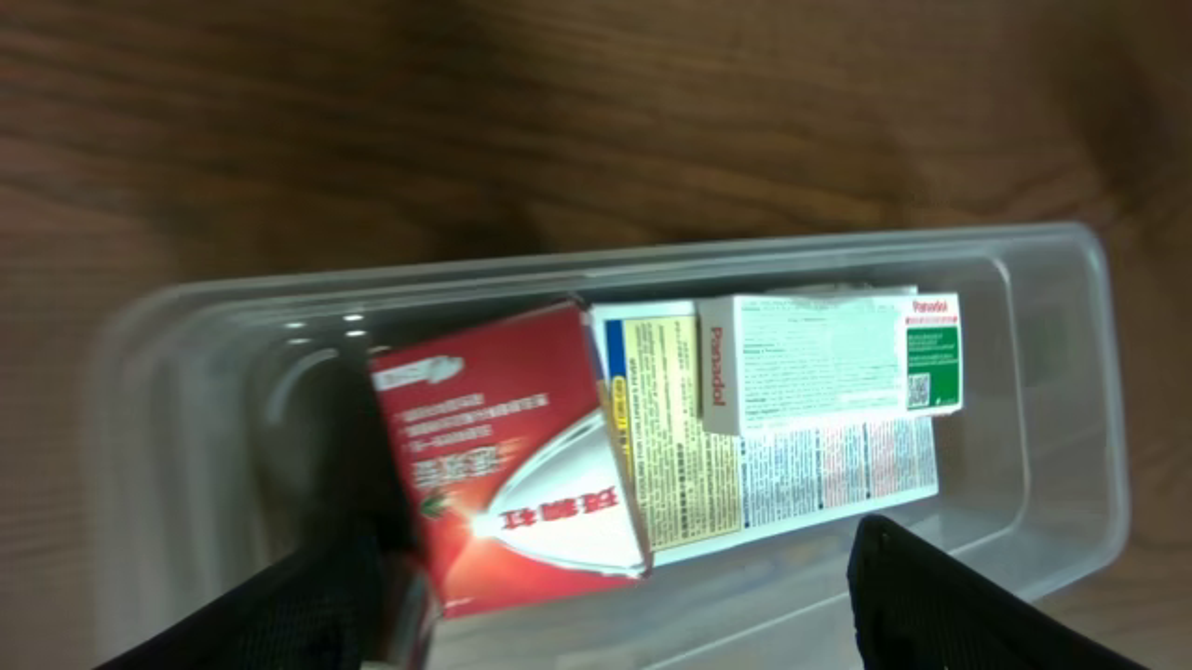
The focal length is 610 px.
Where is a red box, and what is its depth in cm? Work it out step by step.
Position in the image: (507, 458)
Edge pixels: (474, 330), (547, 599)
Apparent span = √((547 - 474)² + (599 - 330)²) = 279 px
True span ≈ 8.5 cm
Distance = focal length · true span / apparent span = 610 · 8.5 / 279 = 18.6 cm
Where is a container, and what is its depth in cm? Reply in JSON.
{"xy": [237, 447], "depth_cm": 20.2}
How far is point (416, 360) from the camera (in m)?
0.18
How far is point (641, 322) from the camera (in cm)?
23.0
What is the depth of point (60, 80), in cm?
18.4
